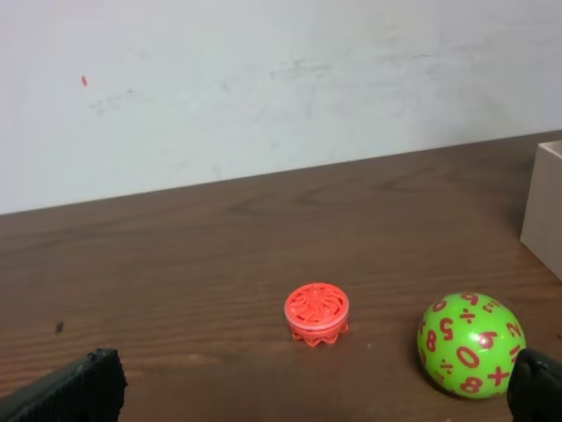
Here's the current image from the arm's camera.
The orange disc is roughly 49 millimetres across.
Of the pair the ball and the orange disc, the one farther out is the orange disc.
